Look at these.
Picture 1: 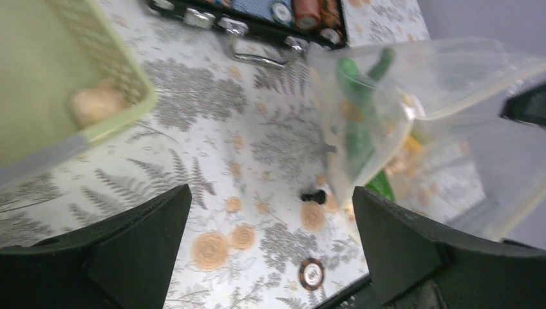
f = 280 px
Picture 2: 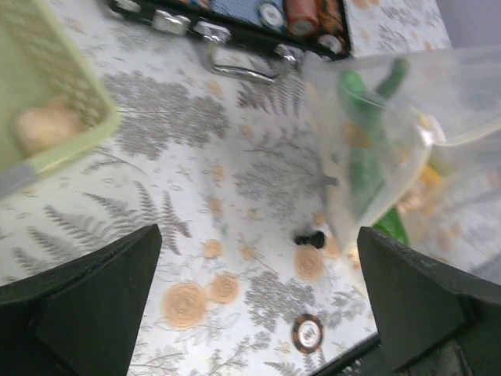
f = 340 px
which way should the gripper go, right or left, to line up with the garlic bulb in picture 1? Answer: left
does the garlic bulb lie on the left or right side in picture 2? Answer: left
